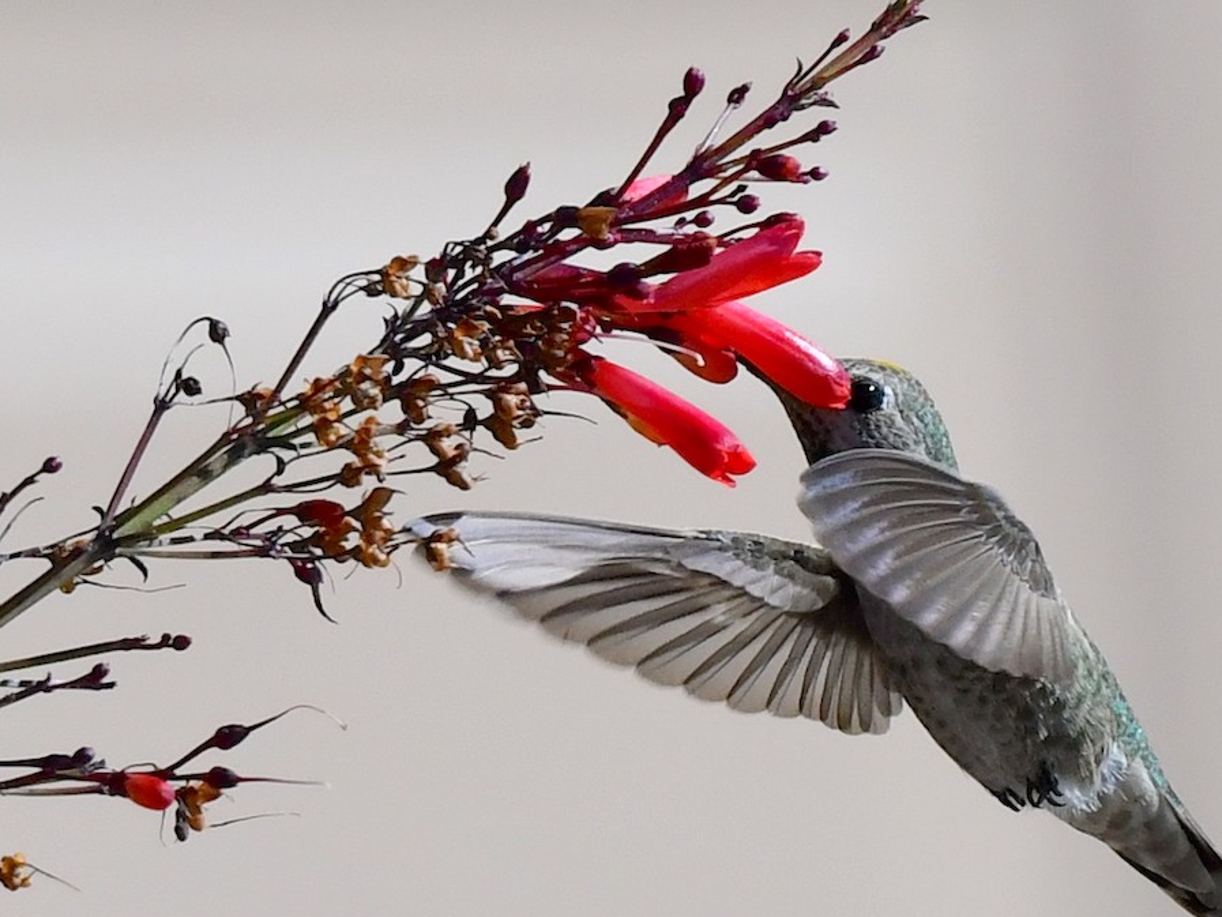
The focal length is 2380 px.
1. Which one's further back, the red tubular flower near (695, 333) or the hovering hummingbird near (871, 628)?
the hovering hummingbird
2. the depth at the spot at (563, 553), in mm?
273 mm
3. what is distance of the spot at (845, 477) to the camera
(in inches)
9.9 in
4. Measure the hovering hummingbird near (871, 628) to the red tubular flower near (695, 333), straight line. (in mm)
64 mm
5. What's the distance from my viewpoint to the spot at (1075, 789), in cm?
31.5 cm
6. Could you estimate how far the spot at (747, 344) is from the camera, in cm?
26.4 cm
